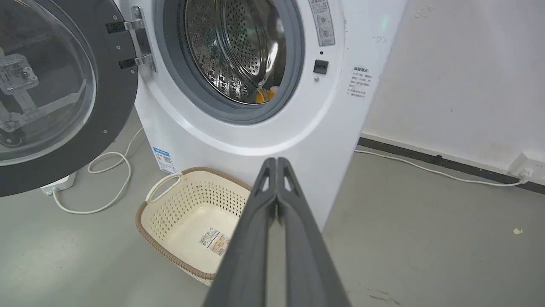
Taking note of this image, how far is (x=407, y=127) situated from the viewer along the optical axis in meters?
0.853

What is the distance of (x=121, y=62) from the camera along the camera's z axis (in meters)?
0.446

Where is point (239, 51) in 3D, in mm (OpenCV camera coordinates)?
(-119, -379, 782)

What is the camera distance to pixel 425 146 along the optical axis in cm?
86.4

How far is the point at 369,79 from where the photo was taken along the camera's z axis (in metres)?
0.321

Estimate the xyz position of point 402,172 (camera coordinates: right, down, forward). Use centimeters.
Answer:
(54.0, 8.1, 85.8)

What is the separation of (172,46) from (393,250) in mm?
804

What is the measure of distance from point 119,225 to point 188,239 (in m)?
0.234

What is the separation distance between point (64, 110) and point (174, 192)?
1.036 ft

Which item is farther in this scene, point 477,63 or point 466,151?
point 466,151

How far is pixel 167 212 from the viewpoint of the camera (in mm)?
589

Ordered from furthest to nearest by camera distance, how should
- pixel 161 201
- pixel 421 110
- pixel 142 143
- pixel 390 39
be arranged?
pixel 142 143 > pixel 421 110 > pixel 161 201 > pixel 390 39

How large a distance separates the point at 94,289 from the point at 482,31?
51.71 inches

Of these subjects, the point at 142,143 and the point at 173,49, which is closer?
the point at 173,49

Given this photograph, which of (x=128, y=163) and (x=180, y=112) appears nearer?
(x=180, y=112)

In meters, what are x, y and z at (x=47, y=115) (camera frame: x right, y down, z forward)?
(-0.390, -0.065, 0.345)

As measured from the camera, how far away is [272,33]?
71.4cm

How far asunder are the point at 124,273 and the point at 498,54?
4.168 ft

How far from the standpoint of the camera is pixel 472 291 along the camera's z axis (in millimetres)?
517

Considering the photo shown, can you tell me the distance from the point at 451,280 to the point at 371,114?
2.048ft

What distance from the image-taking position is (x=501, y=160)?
0.784 m

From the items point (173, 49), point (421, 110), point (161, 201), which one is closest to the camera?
point (173, 49)

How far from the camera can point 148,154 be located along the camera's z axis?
89.2 cm
